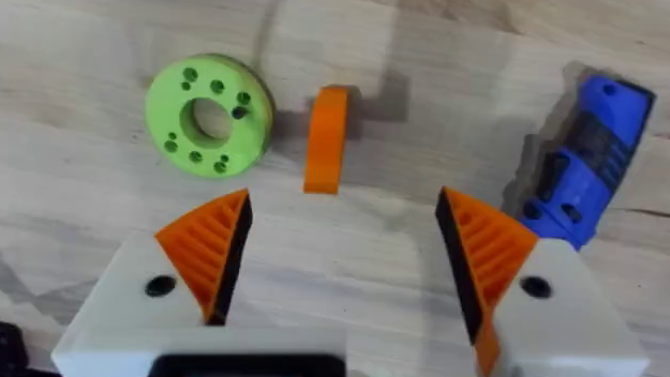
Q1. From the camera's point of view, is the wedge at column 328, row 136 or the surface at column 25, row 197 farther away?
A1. The surface at column 25, row 197 lies farther out.

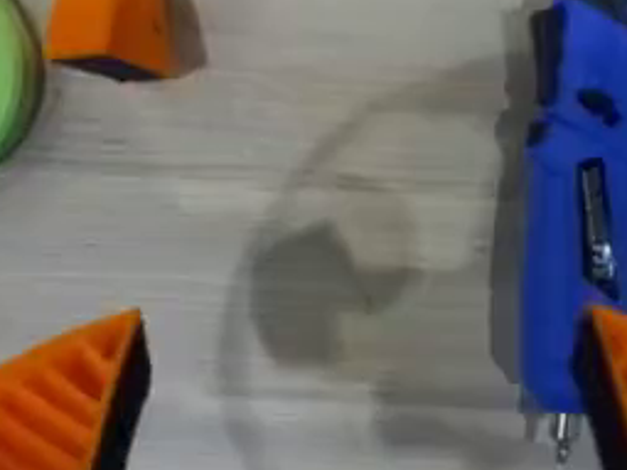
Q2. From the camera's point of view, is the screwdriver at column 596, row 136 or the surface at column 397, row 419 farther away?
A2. The surface at column 397, row 419 lies farther out.

